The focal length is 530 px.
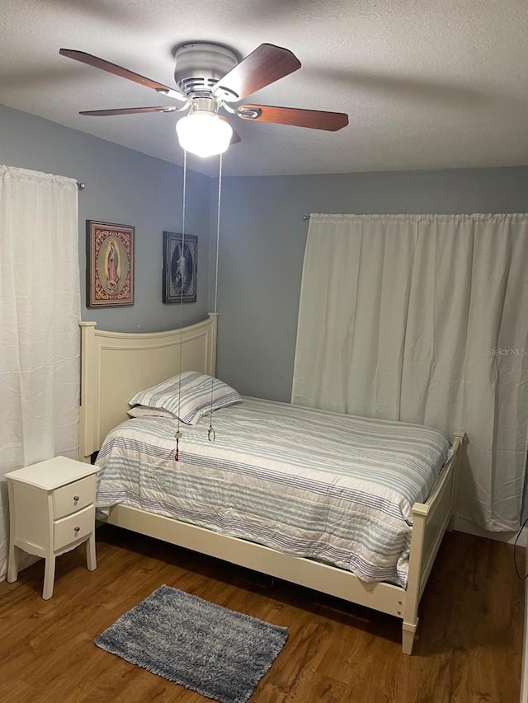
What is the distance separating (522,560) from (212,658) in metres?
2.14

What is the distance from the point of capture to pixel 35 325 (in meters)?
2.87

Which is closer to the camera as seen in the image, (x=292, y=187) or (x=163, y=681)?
(x=163, y=681)

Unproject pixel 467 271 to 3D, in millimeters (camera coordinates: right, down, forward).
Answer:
(1324, -521, 3477)

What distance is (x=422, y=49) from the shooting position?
1.72 m

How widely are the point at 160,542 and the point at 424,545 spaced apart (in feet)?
5.47

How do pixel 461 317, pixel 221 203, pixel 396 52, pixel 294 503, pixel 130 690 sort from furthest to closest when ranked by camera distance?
1. pixel 221 203
2. pixel 461 317
3. pixel 294 503
4. pixel 130 690
5. pixel 396 52

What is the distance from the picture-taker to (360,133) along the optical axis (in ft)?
9.03

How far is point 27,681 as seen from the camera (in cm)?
220

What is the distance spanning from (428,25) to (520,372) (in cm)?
245

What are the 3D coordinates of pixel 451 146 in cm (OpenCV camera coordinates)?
(103, -113, 293)

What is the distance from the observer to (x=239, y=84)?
66.6 inches

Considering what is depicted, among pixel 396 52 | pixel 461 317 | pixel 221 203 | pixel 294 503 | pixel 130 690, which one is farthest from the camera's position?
pixel 221 203

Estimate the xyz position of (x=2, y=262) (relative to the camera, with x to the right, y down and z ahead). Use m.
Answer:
(-1.30, -0.44, 2.66)

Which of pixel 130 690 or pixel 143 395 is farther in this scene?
pixel 143 395

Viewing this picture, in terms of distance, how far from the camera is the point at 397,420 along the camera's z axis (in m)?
3.78

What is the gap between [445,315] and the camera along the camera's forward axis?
11.8 feet

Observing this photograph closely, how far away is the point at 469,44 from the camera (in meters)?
1.67

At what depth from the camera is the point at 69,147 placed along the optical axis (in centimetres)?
300

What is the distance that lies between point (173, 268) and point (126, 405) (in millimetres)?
1088

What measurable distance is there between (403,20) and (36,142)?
80.3 inches

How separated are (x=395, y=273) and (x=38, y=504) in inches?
104

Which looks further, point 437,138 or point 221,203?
point 221,203
